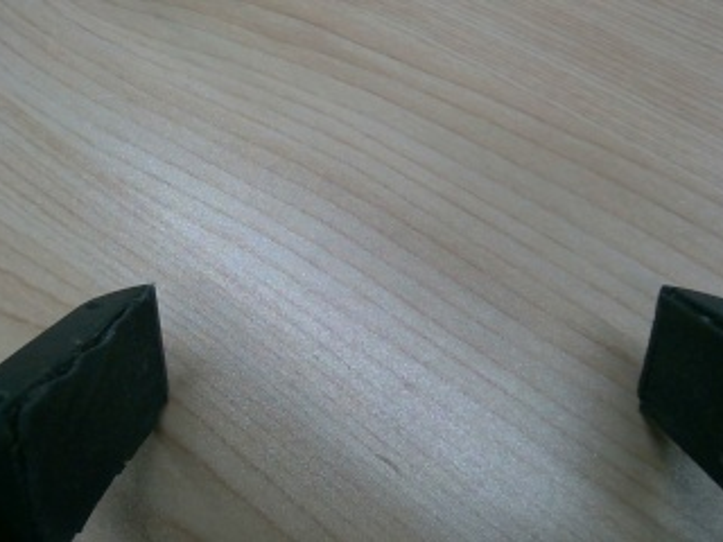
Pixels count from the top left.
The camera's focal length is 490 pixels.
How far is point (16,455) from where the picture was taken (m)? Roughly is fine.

0.05 m

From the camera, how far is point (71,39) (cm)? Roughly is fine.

14 cm

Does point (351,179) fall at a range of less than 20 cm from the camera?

yes

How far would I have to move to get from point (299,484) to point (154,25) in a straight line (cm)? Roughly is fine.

13 cm

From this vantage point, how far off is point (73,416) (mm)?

61 mm

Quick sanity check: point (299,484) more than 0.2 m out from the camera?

no

